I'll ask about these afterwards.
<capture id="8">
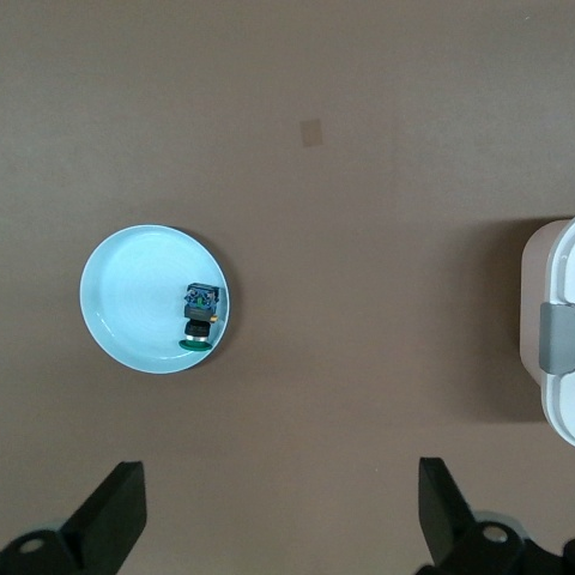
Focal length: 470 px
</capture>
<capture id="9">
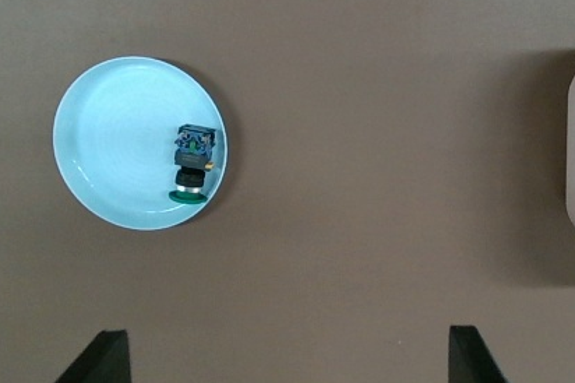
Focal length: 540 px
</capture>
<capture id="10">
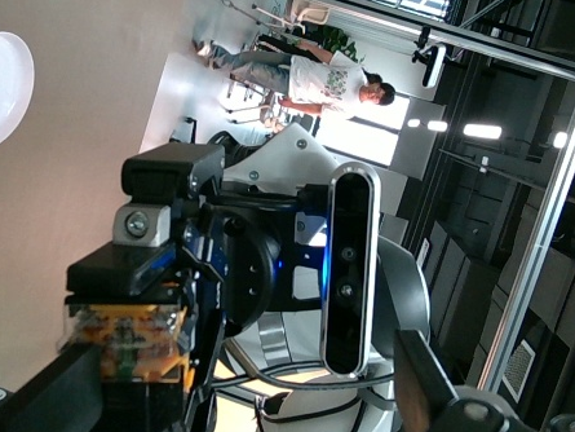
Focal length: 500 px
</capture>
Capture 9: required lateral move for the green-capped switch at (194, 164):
left
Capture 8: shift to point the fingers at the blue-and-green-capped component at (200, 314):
left: 125 millimetres; up: 3 millimetres
